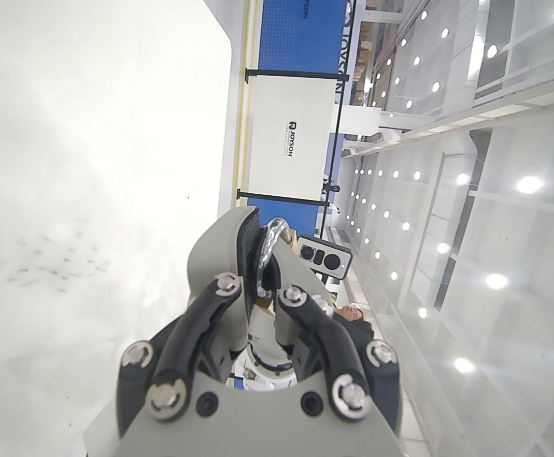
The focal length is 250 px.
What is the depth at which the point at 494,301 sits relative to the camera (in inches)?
152.32

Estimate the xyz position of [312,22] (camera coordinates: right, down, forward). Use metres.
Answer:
(0.366, -2.106, 2.485)

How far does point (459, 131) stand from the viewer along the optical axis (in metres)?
4.86

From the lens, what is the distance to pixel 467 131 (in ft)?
15.29

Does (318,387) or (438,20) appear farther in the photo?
(438,20)

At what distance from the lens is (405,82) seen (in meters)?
6.25

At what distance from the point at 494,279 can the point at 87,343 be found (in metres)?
5.23

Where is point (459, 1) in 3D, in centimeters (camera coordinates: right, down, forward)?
(345.9, -428.3, 439.2)

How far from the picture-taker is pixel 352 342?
77 millimetres

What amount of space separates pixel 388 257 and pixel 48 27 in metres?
7.32

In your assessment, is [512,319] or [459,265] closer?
[512,319]

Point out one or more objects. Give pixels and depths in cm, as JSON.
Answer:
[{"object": "silver shackle", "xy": [271, 236], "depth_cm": 12.3}]

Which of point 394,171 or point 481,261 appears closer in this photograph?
point 481,261

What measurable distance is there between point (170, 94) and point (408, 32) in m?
8.27

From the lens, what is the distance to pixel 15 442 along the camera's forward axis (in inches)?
7.28

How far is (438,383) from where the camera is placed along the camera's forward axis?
465.7 centimetres

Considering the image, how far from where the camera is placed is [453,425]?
13.614 feet

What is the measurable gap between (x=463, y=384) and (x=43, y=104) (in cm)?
596.6
